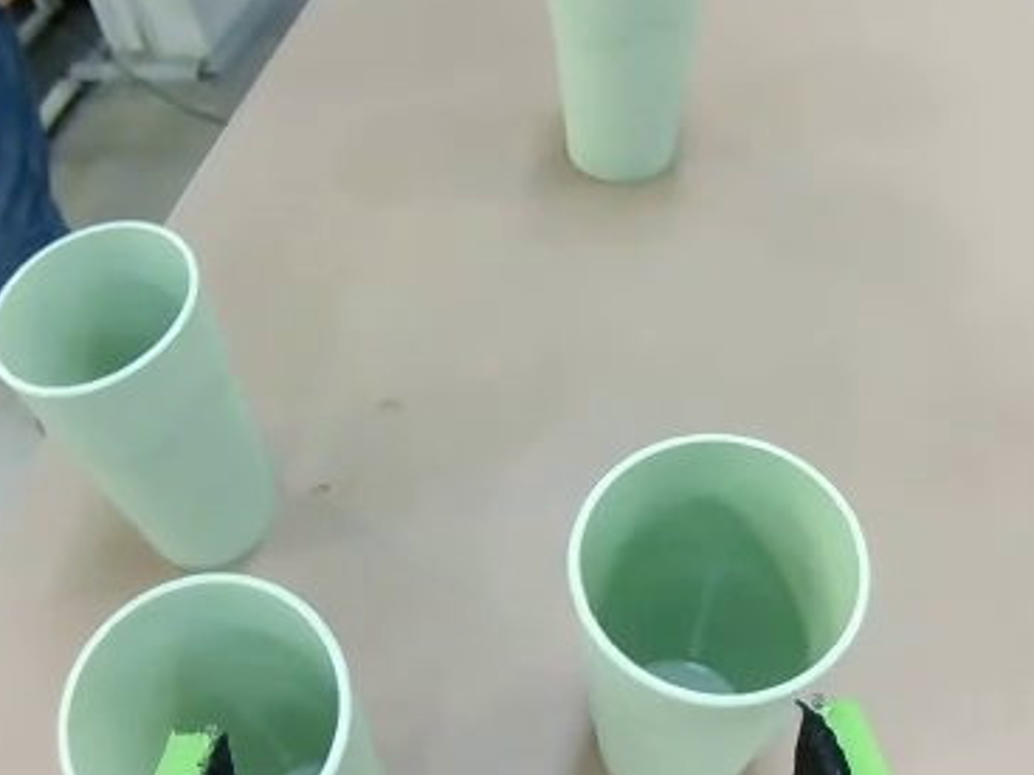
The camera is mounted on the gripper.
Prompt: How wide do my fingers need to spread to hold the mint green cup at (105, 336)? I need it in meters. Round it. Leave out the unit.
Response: 0.07

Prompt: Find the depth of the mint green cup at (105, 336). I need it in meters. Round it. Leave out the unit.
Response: 0.43

